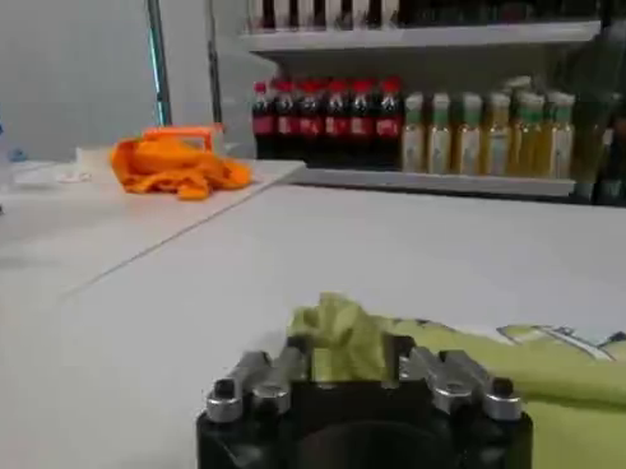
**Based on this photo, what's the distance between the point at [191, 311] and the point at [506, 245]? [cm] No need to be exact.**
~33 centimetres

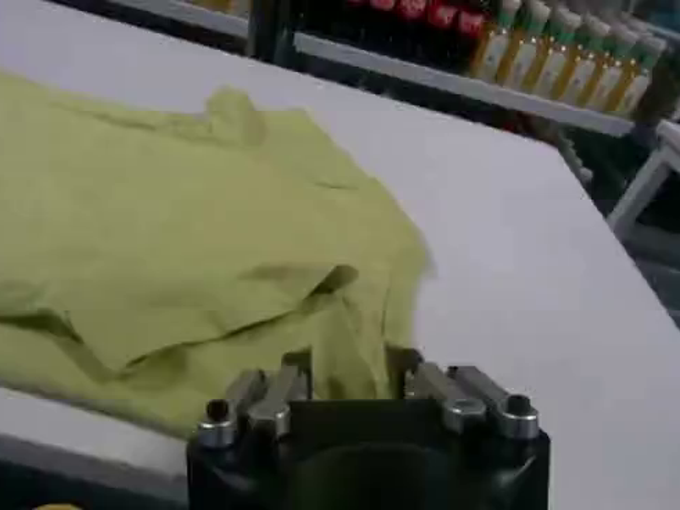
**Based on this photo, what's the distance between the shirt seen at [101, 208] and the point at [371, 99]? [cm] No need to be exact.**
~44 centimetres

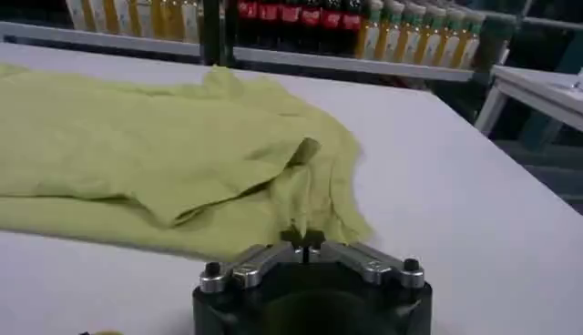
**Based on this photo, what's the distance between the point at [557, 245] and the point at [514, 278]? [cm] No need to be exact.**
~8 centimetres

